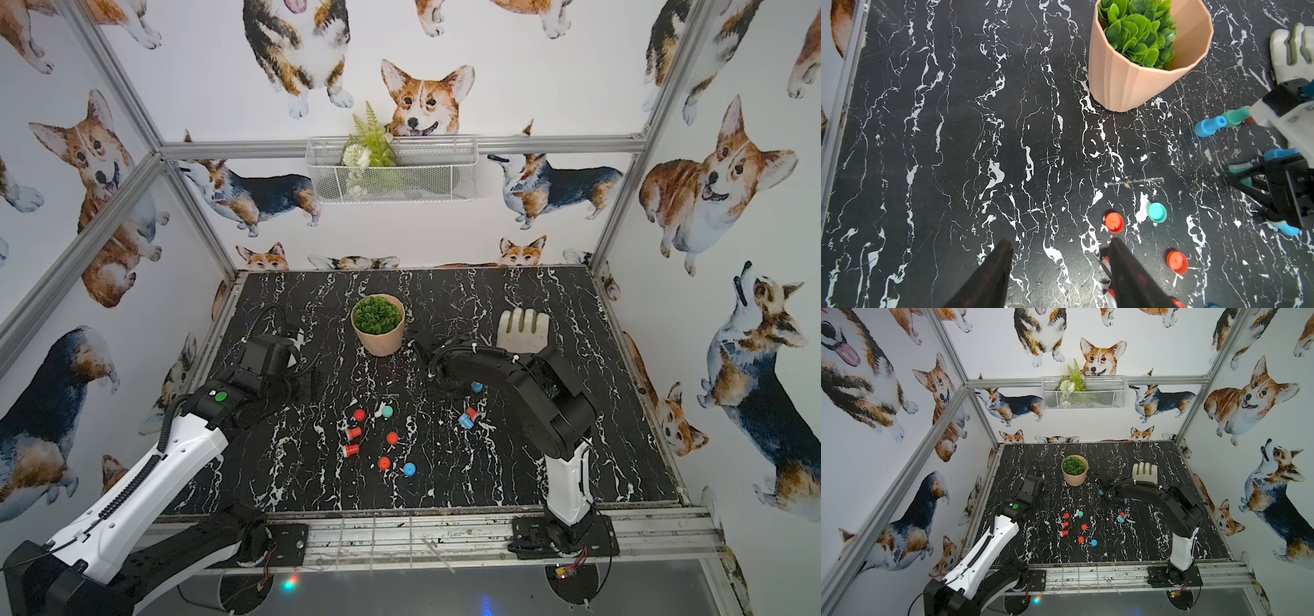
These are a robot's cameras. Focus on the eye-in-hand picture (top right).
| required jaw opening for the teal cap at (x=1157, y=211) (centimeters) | 3.0 |
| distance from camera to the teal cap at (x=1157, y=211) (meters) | 0.255 |
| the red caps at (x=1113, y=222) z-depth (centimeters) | 25.1 |
